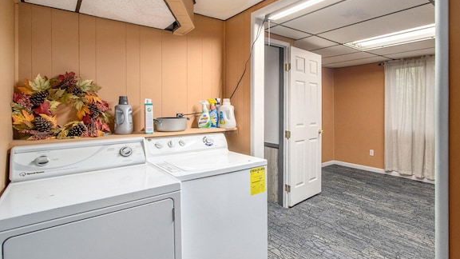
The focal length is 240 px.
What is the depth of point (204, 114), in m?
2.195
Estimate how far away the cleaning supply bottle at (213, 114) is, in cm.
225.8
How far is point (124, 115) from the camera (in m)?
1.737
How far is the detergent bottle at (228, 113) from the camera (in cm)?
225.0
